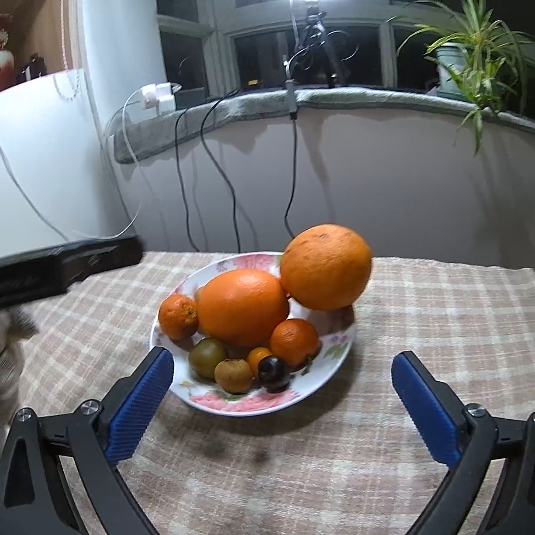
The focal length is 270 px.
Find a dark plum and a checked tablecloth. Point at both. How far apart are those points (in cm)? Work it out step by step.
Dark plum: at (274, 373), depth ≈ 17.2 cm
Checked tablecloth: at (430, 306), depth ≈ 24.4 cm
Offset in the image plane ≈ 16.1 cm
Depth offset = 24.4 − 17.2 = 7.2 cm
Distance = √(offset in the image plane² + depth offset²) = √(16.1² + 7.2²) = 17.6 cm
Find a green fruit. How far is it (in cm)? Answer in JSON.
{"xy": [208, 358], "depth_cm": 19.0}
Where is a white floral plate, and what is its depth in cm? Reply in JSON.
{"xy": [260, 404], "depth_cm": 16.4}
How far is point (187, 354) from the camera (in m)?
0.218
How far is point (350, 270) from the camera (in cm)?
18.3
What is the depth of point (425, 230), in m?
0.445
